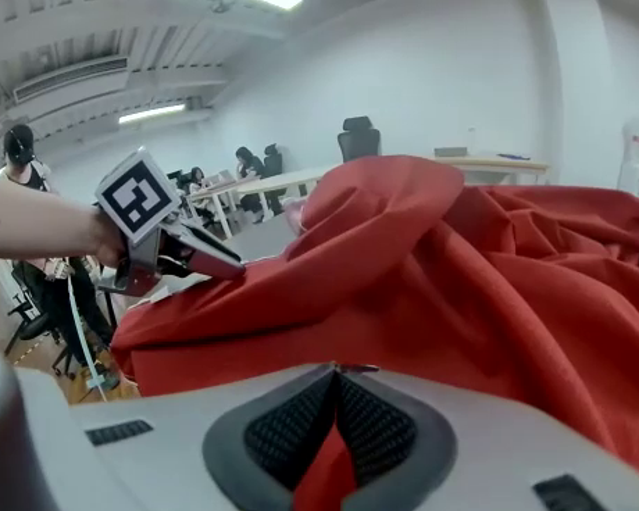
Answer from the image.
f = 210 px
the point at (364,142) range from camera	2.340 m
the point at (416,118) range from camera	1.938 m
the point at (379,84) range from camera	1.949 m
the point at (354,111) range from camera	2.319 m
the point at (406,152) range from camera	2.201 m
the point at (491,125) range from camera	1.490 m
